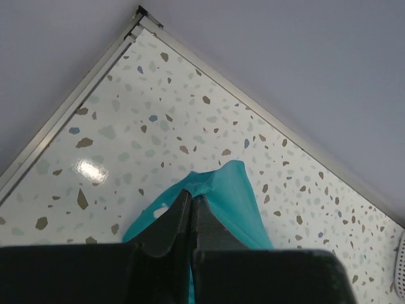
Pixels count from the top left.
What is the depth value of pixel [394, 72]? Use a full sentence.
The depth of pixel [394, 72] is 35.7 centimeters.

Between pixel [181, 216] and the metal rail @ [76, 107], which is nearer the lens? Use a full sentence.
Looking at the metal rail @ [76, 107] and pixel [181, 216], what sits nearer the lens is pixel [181, 216].

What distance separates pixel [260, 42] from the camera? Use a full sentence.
The range from the camera to pixel [260, 42] is 41.9 centimeters.

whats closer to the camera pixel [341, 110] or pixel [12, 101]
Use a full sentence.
In the comparison between pixel [341, 110] and pixel [12, 101], the closer to the camera is pixel [12, 101].

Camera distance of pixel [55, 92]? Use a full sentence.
In this image, the depth of pixel [55, 92] is roughly 38.1 centimeters.

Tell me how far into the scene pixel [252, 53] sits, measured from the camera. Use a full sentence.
From where the picture was taken, pixel [252, 53] is about 44.5 centimeters away.

